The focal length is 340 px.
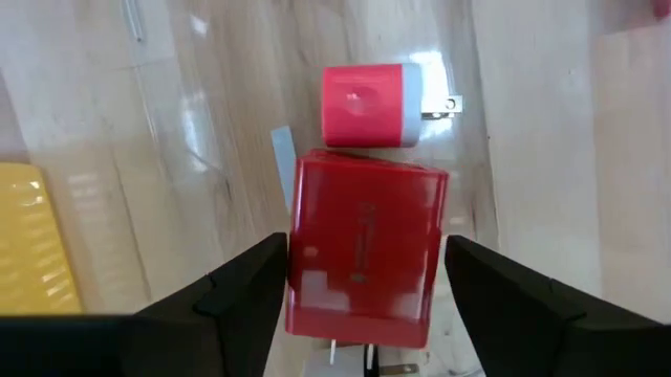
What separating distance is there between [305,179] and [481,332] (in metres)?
0.061

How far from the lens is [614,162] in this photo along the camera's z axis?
14.3 centimetres

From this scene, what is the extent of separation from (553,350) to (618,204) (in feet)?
0.394

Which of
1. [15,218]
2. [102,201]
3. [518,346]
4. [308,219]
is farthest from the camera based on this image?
[102,201]

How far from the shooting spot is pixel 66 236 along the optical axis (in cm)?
17.0

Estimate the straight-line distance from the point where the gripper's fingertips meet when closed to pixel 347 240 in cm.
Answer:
1.4

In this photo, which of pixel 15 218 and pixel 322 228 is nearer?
pixel 322 228

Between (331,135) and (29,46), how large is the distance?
15.6 centimetres

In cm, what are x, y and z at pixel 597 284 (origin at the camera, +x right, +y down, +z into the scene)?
(11.7, 4.2, 15.1)

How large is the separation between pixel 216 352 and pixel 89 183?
15.1 centimetres

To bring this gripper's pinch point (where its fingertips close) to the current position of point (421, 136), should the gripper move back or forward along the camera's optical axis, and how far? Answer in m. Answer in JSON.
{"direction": "forward", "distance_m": 0.040}

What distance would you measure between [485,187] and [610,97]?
6.1cm

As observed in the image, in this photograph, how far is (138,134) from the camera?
0.160 meters

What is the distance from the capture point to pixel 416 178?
3.73 inches

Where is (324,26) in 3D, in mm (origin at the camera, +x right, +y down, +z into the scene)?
(-5, -71, 146)

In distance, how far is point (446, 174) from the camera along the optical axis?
0.314ft

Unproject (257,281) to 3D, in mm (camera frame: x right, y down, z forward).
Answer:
(-18, 20, 76)

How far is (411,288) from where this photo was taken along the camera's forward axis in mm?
99

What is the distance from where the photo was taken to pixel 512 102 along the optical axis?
0.143m

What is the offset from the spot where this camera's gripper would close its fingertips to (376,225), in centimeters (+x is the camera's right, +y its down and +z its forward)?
(0.1, -0.9, -1.2)

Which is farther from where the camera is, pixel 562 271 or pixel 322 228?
pixel 562 271

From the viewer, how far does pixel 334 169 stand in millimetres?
96

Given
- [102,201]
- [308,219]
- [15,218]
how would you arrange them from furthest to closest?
[102,201] > [15,218] > [308,219]

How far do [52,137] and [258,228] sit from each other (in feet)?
0.361

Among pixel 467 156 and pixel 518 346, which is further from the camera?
pixel 467 156

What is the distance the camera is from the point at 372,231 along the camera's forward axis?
97 millimetres

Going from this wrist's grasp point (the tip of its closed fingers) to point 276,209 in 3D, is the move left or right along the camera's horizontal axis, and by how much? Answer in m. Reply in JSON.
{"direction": "left", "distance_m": 0.039}
